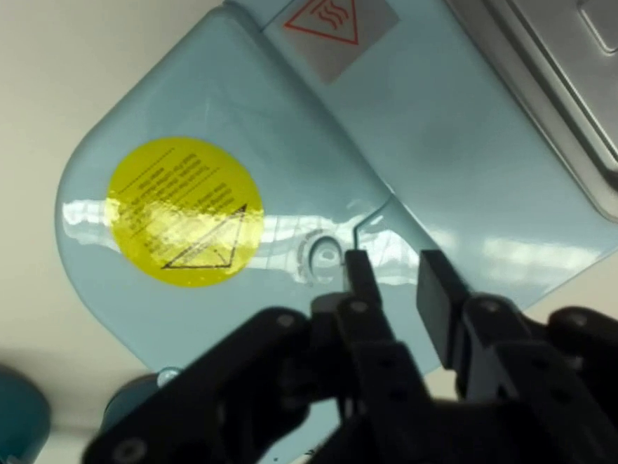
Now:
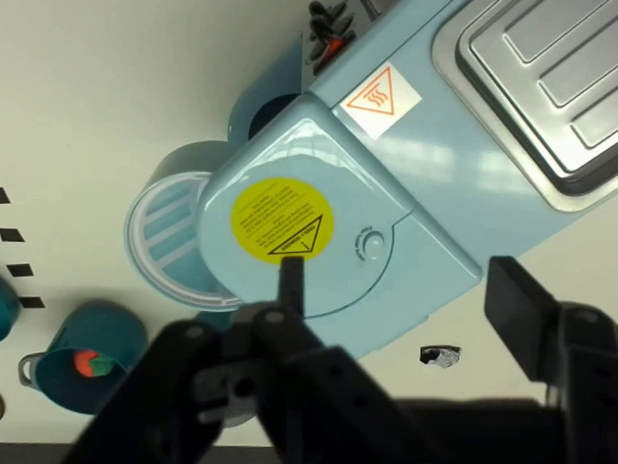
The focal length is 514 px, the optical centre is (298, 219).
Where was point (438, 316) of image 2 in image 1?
hidden
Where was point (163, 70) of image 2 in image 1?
[89, 64]
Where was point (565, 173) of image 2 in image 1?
[617, 162]
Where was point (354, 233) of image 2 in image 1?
[296, 238]
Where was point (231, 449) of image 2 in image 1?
out of view
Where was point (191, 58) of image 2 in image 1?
[125, 51]
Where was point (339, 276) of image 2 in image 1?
hidden
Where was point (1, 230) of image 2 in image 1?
out of view
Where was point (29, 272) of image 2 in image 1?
out of view
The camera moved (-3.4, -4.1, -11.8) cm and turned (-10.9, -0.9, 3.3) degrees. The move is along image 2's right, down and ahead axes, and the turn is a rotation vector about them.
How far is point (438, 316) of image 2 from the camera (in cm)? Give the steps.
In image 1: hidden, so can't triangulate
Estimated depth ≈ 62.9 cm
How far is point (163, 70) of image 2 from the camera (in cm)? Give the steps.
In image 1: (89, 64)
Lens distortion: small
Without the rotation = (89, 64) rotated by (10.9, 0.9, -3.3) degrees = (70, -36)
Shift in y = -36 - 70 = -106 px
Pixels from centre = -36 - 219 = -255 px
Depth = (focal length × move down - pixels from centre × move ahead) / shift = (514 × (-4.1) - (-255) × (-11.8)) / (-106) = (-2107.4 - 3009) / (-106) = -5116.4 / (-106) = 48.3 cm
